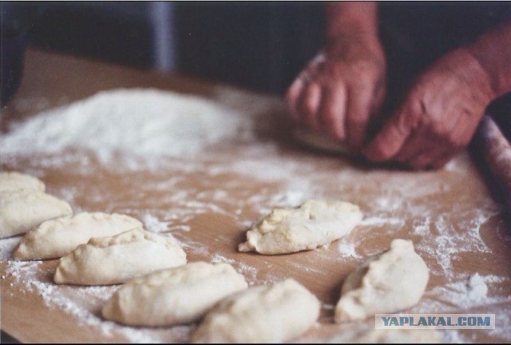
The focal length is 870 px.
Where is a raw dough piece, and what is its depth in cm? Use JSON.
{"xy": [172, 294], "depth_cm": 68.6}
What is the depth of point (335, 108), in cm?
97.3
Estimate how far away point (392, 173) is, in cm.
96.0
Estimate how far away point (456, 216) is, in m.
0.851
